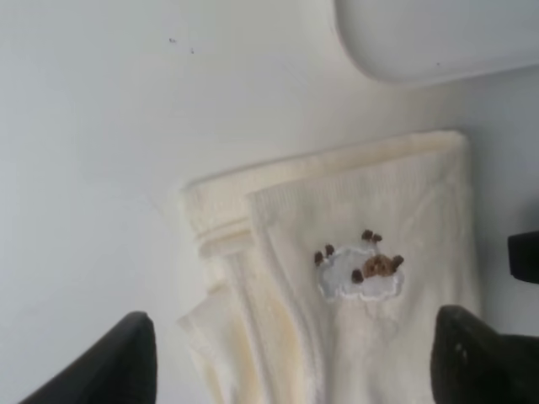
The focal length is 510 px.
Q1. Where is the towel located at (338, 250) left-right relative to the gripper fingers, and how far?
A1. 3 cm to the right

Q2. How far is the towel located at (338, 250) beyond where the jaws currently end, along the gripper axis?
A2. 11 cm

